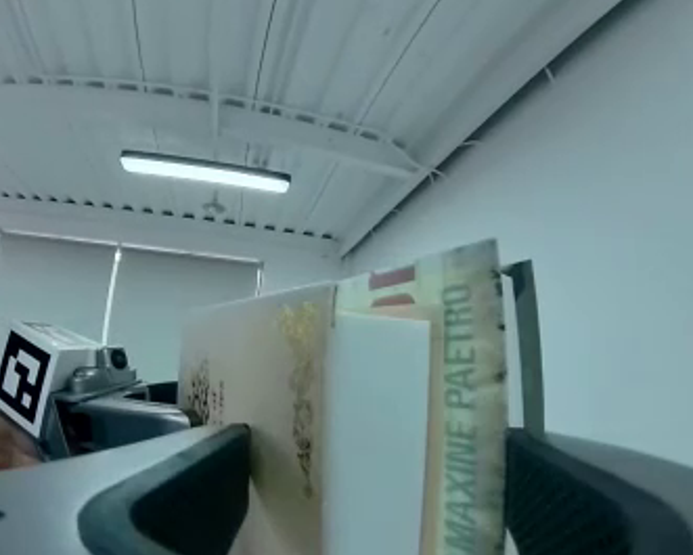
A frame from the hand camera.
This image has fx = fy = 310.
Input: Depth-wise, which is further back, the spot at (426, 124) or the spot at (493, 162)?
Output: the spot at (426, 124)
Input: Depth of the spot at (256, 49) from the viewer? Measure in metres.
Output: around 1.52m
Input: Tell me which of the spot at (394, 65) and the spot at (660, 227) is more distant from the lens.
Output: the spot at (394, 65)
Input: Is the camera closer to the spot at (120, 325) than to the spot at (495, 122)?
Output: no
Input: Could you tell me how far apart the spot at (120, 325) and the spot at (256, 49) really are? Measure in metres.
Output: around 3.22m
